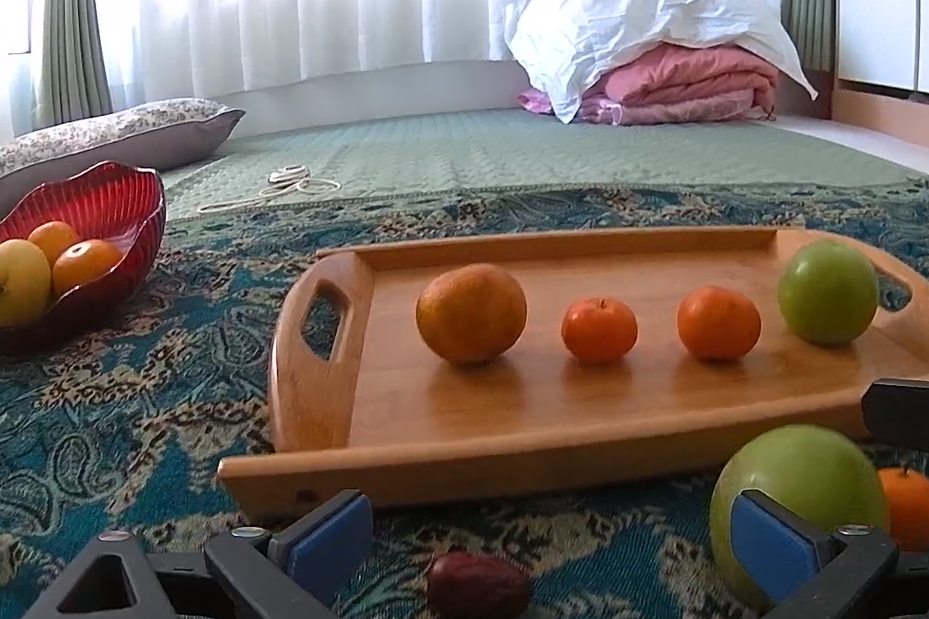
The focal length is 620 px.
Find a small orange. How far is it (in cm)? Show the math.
Position in the image: (597, 328)
Endpoints: (560, 330), (637, 330)
Apparent size = 637 - 560 = 77 px
True size ~ 3.7 cm
Depth = focal length * true size / apparent size = 620 * 3.7 / 77 = 29.8 cm
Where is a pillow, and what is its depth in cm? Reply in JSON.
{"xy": [588, 24], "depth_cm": 132.5}
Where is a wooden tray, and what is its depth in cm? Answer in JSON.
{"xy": [396, 424], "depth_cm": 25.6}
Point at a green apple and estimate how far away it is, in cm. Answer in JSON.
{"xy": [816, 473], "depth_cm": 16.3}
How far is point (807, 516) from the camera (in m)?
0.155
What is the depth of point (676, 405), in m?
0.270
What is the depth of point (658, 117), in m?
1.364
